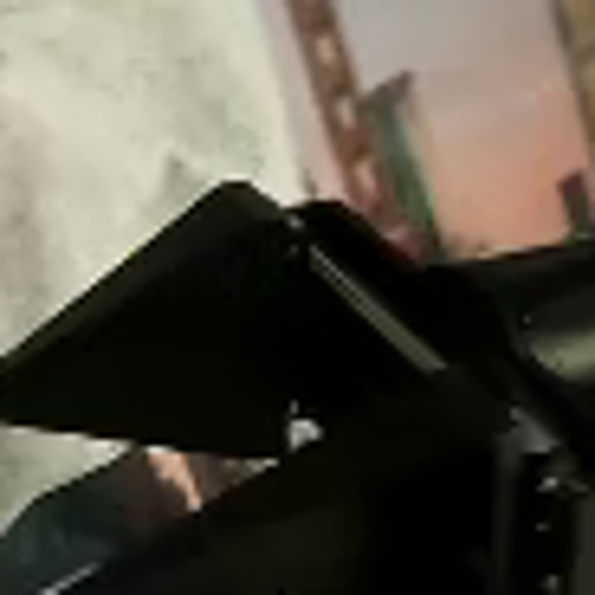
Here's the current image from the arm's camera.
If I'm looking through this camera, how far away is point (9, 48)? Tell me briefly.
The camera is separated from point (9, 48) by 0.461 meters.
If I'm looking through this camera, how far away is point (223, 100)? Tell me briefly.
The camera is separated from point (223, 100) by 0.525 meters.
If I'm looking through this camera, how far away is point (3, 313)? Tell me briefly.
The camera is separated from point (3, 313) by 0.455 meters.
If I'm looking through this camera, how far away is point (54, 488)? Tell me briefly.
The camera is separated from point (54, 488) by 0.470 meters.
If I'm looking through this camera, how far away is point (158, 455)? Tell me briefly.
The camera is separated from point (158, 455) by 0.500 meters.
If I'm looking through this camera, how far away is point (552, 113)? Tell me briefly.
The camera is separated from point (552, 113) by 0.660 meters.
